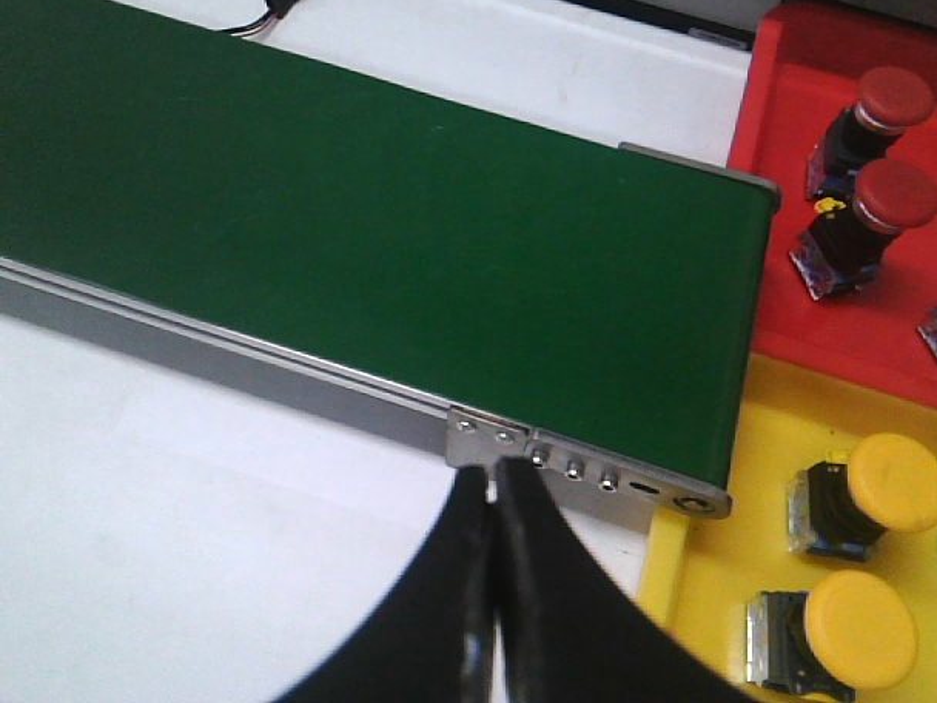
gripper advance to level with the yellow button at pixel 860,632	11 centimetres
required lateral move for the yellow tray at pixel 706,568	Right
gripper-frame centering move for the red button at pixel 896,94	20 centimetres to the right, 4 centimetres up
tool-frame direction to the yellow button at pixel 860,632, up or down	Down
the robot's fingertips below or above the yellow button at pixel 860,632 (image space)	Above
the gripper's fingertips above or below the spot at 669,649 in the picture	Above
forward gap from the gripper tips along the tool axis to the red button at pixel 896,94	30 centimetres
